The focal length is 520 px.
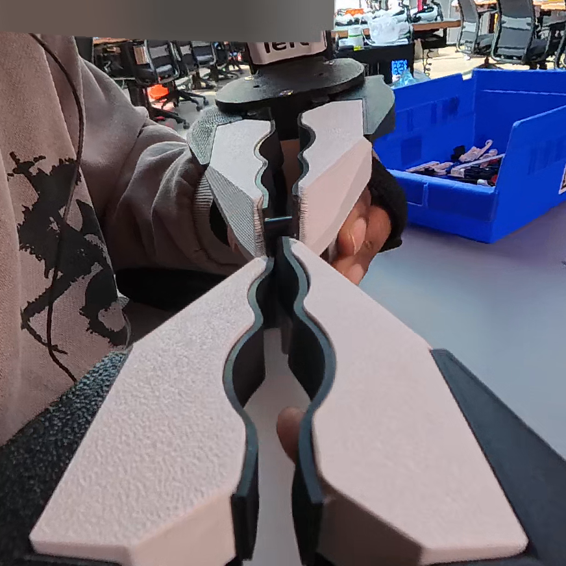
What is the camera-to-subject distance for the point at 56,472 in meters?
0.072

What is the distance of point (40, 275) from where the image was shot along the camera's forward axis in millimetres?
278

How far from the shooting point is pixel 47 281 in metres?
0.282

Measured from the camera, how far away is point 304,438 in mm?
78

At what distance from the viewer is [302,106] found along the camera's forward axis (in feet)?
0.779

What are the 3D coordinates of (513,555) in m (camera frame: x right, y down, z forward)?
(0.028, 0.033, 0.062)

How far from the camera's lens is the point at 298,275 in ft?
0.392

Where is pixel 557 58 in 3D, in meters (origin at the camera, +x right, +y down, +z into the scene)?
(1.842, -1.496, 3.559)

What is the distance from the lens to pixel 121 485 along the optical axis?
0.070 meters

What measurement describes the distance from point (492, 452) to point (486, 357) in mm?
253

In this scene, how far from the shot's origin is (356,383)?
0.088 metres

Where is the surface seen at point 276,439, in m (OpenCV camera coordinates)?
(-0.003, 0.081, 0.264)

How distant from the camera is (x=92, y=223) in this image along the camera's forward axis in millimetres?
338
